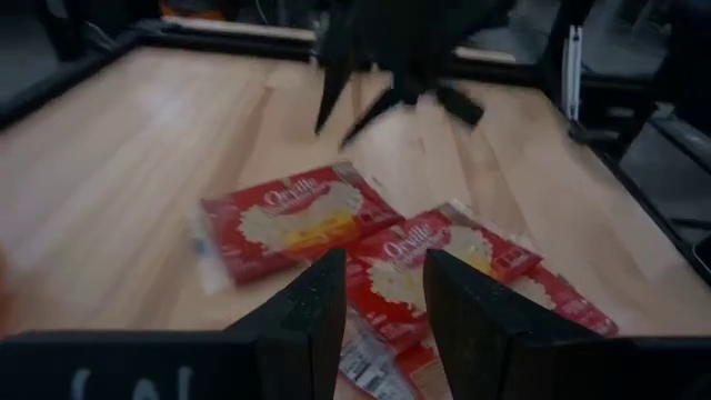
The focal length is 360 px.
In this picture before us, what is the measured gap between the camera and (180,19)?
2.380ft

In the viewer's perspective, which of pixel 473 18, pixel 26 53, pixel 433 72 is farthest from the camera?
pixel 26 53

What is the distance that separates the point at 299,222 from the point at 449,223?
138mm

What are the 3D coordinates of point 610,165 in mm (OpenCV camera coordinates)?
(330, -50, 465)

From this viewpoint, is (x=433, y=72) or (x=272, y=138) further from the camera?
(x=272, y=138)

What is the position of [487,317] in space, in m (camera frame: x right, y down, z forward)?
(0.024, 0.021, 0.066)

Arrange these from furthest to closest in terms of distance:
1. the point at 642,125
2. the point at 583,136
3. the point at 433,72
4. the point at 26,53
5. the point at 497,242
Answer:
1. the point at 26,53
2. the point at 642,125
3. the point at 583,136
4. the point at 497,242
5. the point at 433,72

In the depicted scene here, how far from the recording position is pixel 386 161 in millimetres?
429

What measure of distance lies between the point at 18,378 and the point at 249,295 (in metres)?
0.249

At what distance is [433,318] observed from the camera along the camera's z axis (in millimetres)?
96

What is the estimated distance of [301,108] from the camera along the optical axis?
51.4 centimetres

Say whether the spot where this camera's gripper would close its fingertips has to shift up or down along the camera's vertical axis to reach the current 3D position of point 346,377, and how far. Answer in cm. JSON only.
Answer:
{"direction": "down", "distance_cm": 9.0}

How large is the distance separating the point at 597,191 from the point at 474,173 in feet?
0.477

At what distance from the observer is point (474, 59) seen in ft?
2.259

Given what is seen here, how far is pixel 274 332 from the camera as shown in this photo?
0.193 ft

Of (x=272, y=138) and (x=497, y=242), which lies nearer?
(x=497, y=242)

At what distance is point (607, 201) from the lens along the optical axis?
0.406m

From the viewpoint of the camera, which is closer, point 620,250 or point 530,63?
point 620,250

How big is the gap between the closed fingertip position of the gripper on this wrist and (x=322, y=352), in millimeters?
45

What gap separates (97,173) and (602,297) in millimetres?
489

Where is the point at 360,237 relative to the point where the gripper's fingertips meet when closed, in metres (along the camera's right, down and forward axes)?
(-0.008, 0.010, 0.204)

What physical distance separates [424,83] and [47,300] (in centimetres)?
31.8

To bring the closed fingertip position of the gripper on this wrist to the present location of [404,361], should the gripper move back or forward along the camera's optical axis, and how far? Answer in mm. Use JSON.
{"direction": "forward", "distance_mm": 116}

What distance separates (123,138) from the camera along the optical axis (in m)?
0.415

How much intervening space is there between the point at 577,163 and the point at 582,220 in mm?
121

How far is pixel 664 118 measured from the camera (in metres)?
2.627

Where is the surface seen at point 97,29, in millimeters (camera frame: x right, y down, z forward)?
(-426, -284, 581)
